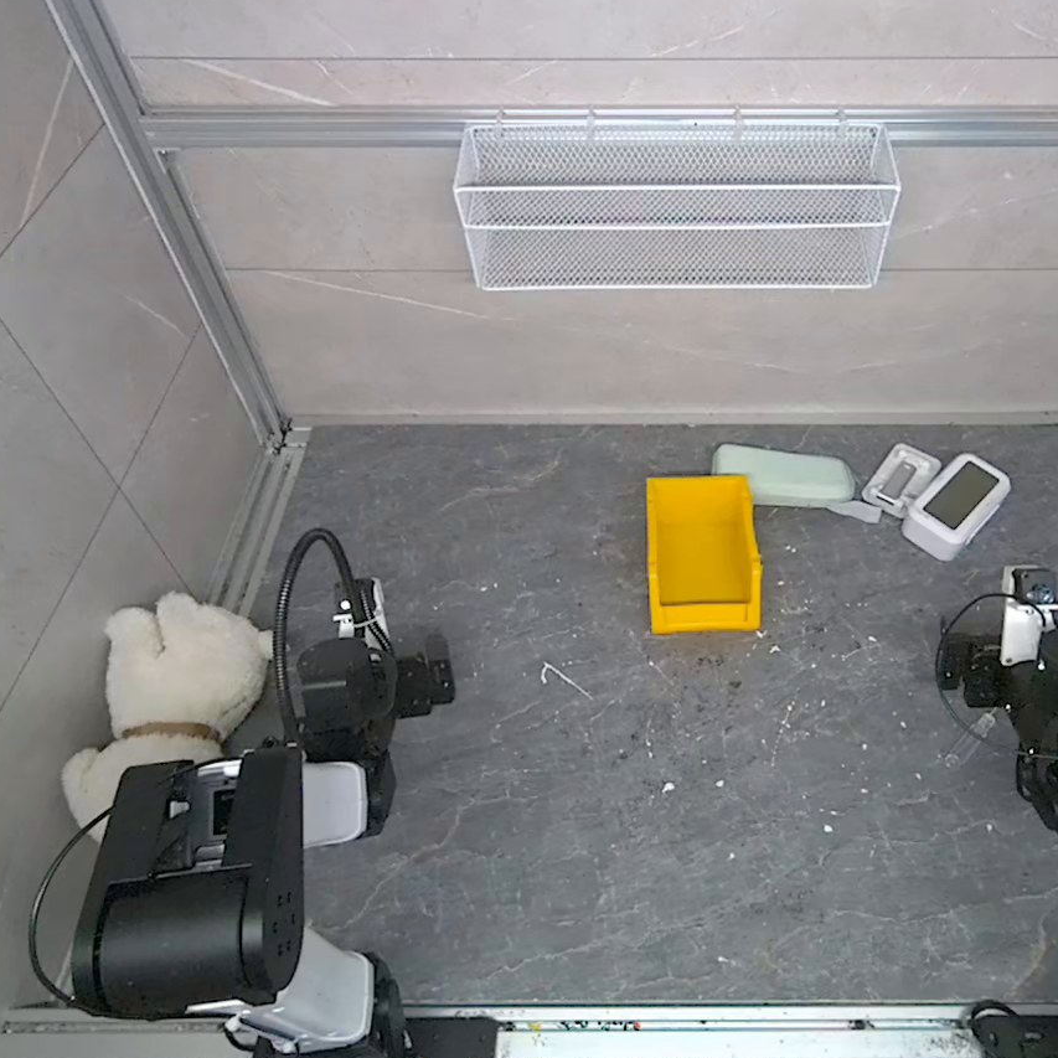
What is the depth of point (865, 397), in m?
1.253
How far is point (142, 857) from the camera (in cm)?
46.9
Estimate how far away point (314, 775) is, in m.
0.605
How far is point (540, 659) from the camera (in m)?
1.002
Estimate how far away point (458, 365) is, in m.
1.193
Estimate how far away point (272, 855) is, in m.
0.469
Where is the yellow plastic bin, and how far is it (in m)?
(703, 561), 1.061 m
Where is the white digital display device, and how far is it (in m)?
(966, 497), 1.094 m
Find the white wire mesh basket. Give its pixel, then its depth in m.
(592, 201), 0.923 m
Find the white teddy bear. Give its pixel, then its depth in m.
(181, 674), 0.883 m
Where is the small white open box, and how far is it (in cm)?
(894, 486), 114.4 cm
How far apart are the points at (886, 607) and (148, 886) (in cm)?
78.8
